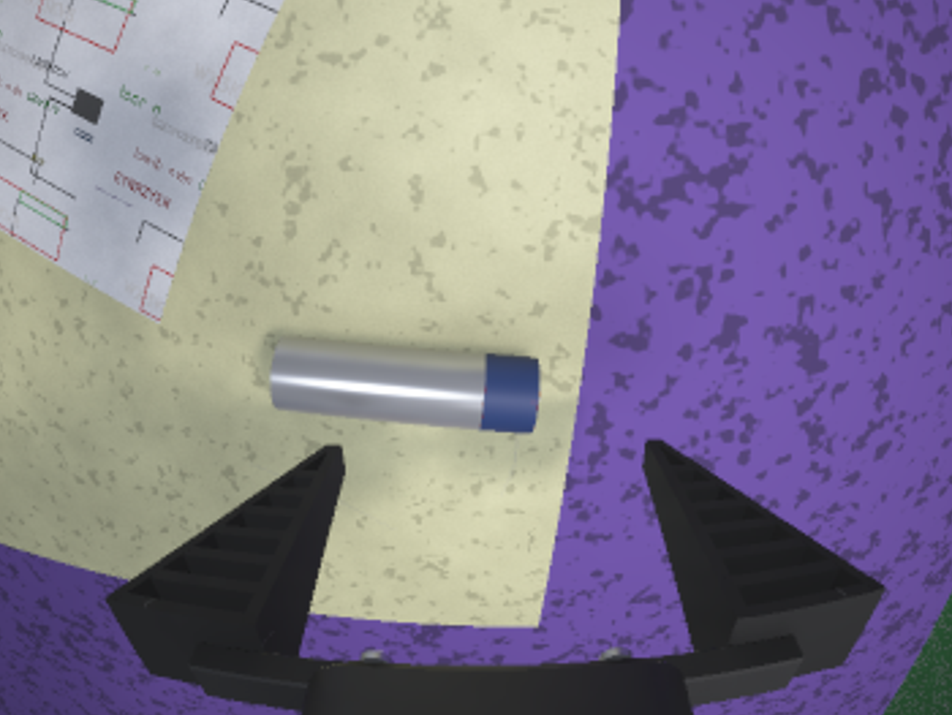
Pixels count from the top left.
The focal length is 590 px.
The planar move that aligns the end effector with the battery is 2cm to the left and 1cm up.
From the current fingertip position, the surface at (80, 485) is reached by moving 16cm to the left, 5cm down and 3cm forward.
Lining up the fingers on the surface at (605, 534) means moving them 4cm to the right and 6cm down.
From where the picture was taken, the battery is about 15cm away.
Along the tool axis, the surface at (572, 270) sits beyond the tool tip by 3cm.
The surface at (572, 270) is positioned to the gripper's right.
